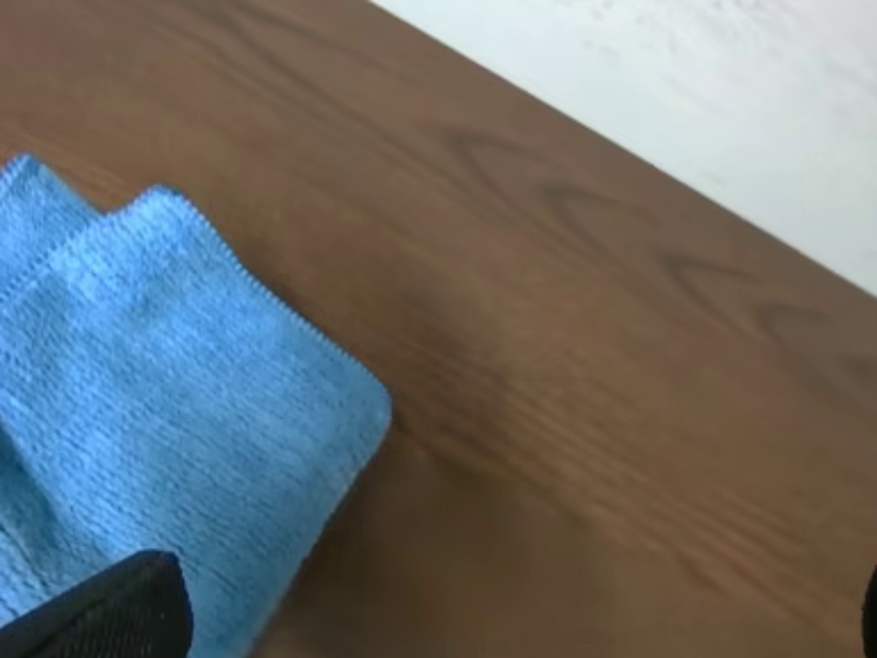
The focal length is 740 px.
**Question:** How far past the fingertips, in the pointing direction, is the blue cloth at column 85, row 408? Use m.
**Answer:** 0.118

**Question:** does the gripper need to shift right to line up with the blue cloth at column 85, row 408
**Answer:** No.

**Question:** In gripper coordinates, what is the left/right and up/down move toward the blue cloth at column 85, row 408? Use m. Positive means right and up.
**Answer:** [-0.130, -0.050]

